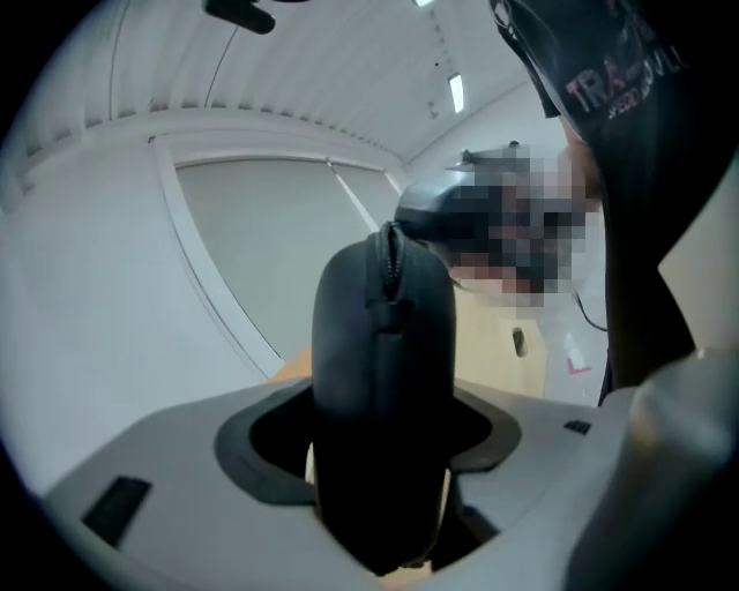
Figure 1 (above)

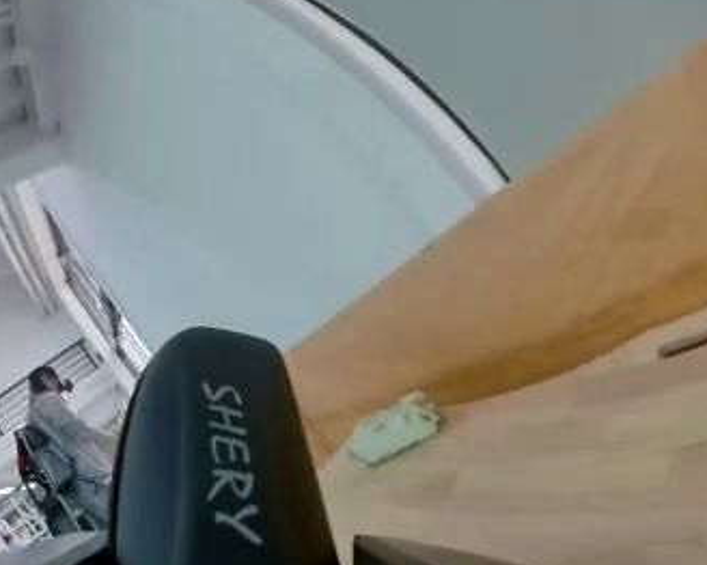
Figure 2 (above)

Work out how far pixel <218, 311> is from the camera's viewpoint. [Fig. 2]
120.5 cm

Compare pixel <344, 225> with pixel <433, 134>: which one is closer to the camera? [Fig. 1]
pixel <344, 225>

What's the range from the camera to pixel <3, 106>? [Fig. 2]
100.6 cm

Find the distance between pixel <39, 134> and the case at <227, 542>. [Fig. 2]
211.2 cm

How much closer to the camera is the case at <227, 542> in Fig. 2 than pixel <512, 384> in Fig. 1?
23.6 cm

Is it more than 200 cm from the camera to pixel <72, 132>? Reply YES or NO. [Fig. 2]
NO

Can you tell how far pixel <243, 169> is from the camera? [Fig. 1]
103.6 cm

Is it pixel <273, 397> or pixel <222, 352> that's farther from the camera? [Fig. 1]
pixel <222, 352>

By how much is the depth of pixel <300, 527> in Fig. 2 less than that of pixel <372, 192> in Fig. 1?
234.6 cm

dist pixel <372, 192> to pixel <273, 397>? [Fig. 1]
282.8 cm

